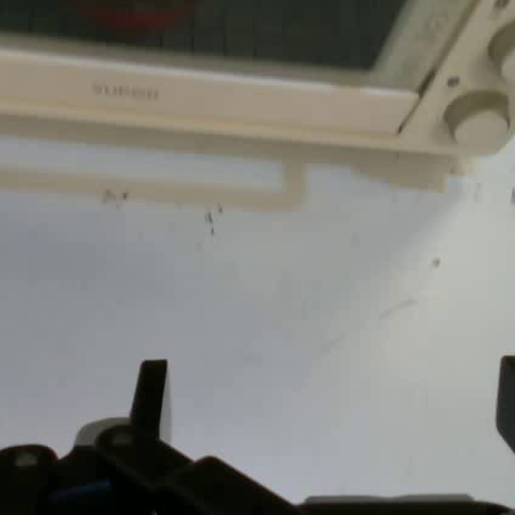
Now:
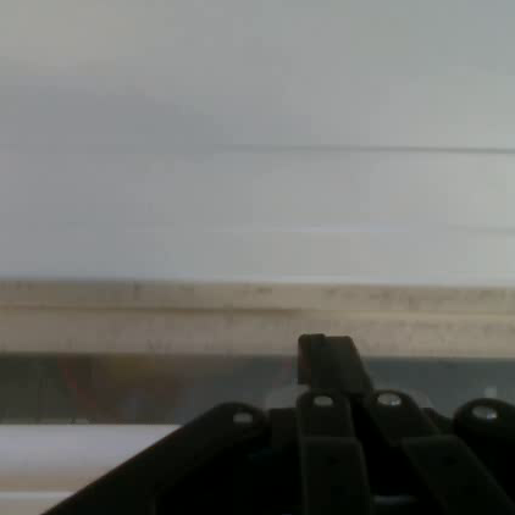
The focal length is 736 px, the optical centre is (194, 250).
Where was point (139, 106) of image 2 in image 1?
out of view
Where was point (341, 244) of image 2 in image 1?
out of view
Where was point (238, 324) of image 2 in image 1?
out of view
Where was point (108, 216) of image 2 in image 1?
out of view
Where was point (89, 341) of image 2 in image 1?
out of view
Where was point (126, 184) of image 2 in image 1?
out of view
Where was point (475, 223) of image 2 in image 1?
out of view
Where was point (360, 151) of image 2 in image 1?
out of view
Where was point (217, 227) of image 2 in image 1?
out of view
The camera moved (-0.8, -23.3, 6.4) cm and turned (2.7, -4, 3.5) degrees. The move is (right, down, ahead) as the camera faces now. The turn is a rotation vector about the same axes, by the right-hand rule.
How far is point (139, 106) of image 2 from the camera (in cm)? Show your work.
Match in image 1: out of view, so can't triangulate
Depth ≈ 25.4 cm
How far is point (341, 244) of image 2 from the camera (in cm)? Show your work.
Match in image 1: out of view, so can't triangulate
Depth ≈ 23.4 cm
